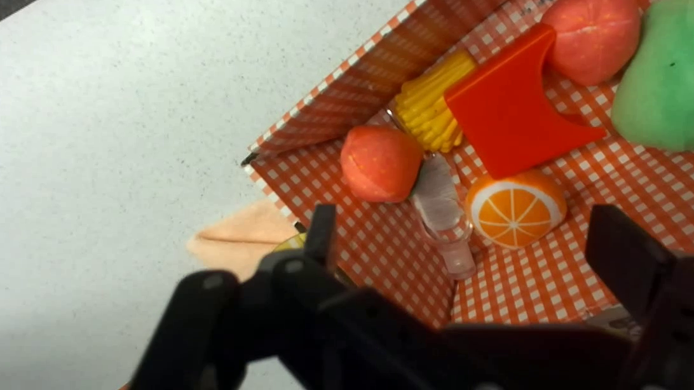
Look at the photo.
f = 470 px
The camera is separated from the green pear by 0.223 m.
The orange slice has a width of 0.059 m.
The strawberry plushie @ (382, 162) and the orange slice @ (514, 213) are 0.087 m apart.
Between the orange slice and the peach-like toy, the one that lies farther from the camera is the orange slice.
